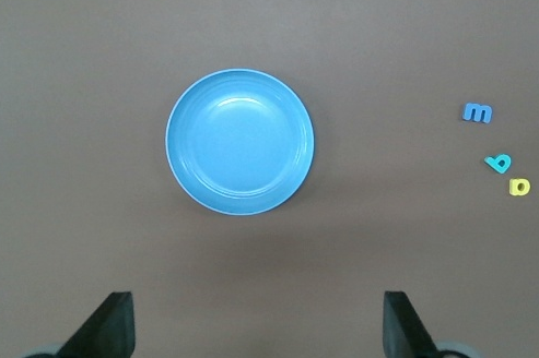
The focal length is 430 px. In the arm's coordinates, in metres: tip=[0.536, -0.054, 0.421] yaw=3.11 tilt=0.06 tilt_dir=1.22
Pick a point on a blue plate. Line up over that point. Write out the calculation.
Blue plate: pixel (241, 141)
Going straight down, the gripper lands at: (285, 140)
Error right in the picture ≈ -0.062 m
Error up in the picture ≈ 0.000 m
Picture right, in the arm's axes = (cos(yaw), sin(yaw)) = (cos(3.11), sin(3.11)) = (-1.000, 0.032)
Picture up, in the arm's axes = (-sin(yaw), cos(yaw)) = (-0.032, -1.000)
Move = error right · picture right + error up · picture up = -0.062 · (-1.000, 0.032) + 0.000 · (-0.032, -1.000) = (0.062, -0.002) m
Goal = tip + move = (0.536, -0.054) + (0.062, -0.002) = (0.598, -0.056) m
Length of the move = √(0.062² + (-0.002)²) = 0.062 m
Lined up before the move (within 0.02 m)? 0.062 ≥ 0.02, so no
